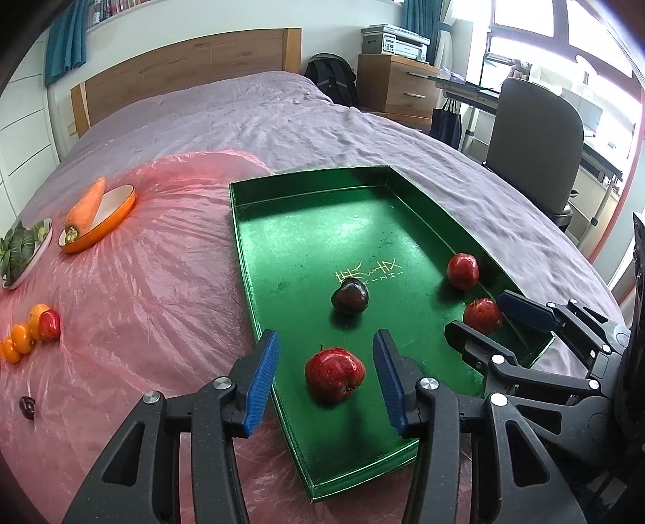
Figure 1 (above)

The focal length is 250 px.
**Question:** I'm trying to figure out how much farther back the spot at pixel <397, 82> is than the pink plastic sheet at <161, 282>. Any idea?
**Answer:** 99 cm

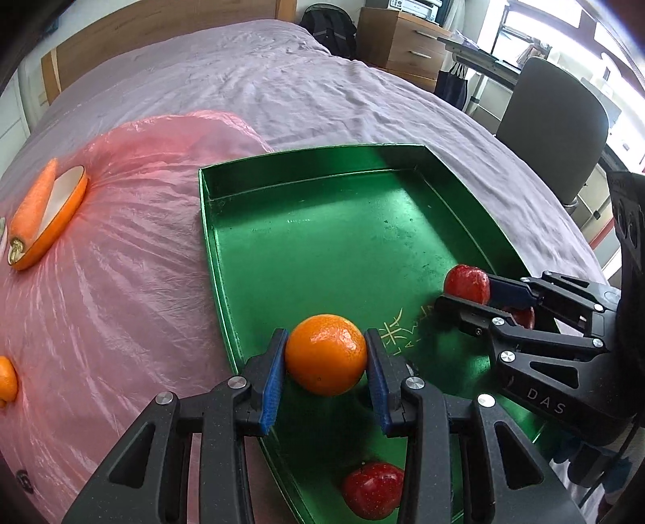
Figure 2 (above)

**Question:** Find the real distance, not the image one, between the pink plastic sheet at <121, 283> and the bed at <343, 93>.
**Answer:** 44 cm

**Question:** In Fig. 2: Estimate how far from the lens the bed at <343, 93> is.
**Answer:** 36 cm

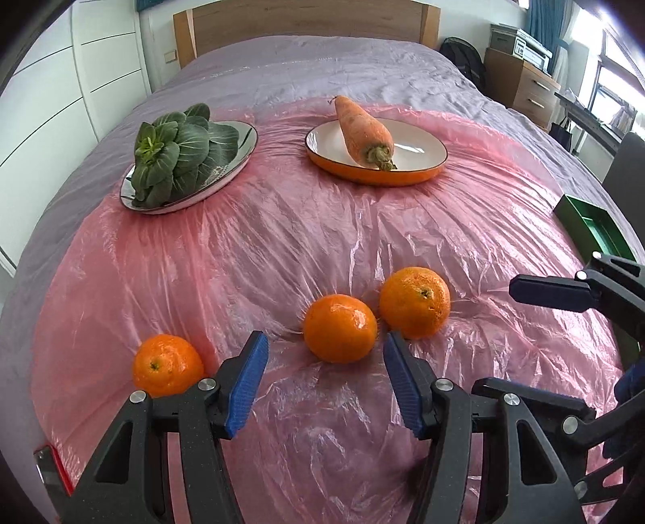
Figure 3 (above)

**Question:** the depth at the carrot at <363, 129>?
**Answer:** 22 cm

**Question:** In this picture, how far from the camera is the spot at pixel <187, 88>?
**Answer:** 56 cm

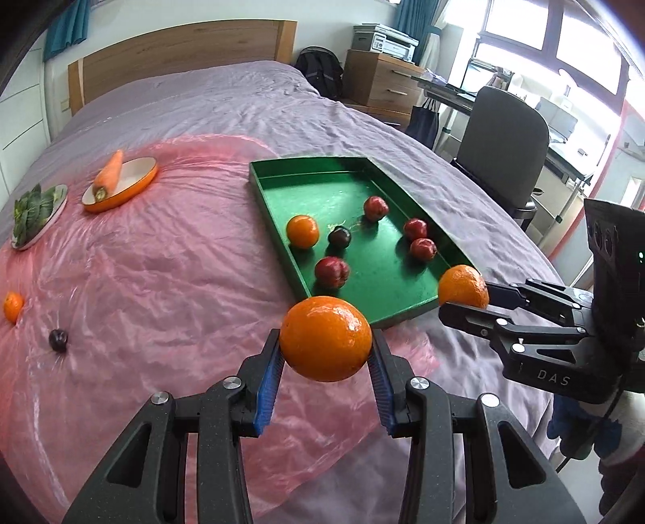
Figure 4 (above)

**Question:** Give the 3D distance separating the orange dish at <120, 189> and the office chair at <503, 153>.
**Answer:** 123 cm

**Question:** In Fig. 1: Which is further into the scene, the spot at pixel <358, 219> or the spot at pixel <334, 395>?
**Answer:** The spot at pixel <358, 219>

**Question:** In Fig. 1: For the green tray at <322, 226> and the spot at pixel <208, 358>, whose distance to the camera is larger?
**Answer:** The green tray at <322, 226>

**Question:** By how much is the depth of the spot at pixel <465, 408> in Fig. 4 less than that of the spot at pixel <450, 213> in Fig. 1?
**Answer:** 22 cm

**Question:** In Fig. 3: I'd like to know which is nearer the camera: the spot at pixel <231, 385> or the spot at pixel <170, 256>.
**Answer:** The spot at pixel <231, 385>

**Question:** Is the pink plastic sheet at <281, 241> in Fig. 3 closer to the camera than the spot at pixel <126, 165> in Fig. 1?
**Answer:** Yep

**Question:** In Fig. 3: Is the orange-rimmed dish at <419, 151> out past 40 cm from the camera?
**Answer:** Nope

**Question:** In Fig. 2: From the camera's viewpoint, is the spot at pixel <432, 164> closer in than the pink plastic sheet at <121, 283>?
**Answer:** Nope

